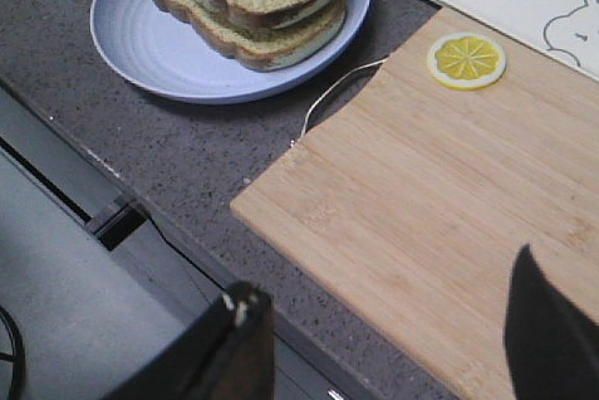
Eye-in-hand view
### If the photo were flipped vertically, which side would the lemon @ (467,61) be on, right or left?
right

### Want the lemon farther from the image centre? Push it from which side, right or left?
left

